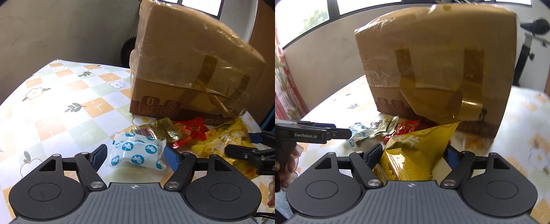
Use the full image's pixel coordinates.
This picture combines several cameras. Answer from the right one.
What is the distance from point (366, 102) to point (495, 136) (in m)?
0.376

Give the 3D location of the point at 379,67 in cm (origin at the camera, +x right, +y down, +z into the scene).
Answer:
(-6.5, -9.2, 24.2)

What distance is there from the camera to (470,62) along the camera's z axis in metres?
0.155

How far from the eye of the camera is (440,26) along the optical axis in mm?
140

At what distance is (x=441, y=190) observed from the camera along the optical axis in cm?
5.0

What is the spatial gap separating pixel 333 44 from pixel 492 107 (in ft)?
4.074

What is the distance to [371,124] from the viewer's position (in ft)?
0.991

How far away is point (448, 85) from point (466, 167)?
0.492 feet

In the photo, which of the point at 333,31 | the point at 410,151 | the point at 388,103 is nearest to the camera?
the point at 410,151

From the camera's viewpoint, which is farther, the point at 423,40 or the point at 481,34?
the point at 423,40

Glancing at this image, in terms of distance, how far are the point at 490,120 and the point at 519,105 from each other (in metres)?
0.195

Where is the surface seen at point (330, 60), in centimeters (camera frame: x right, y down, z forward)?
(-74.5, -48.2, 93.4)

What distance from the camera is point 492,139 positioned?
20.9 cm

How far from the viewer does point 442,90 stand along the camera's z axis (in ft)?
0.675

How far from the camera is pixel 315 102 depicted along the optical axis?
1.057 metres

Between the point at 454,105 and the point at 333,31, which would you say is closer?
the point at 454,105

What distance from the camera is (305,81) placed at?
90.6 cm

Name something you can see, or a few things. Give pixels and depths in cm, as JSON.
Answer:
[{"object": "yellow chip bag", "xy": [417, 151], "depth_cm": 12.1}, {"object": "white packet", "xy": [357, 132], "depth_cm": 24.6}]
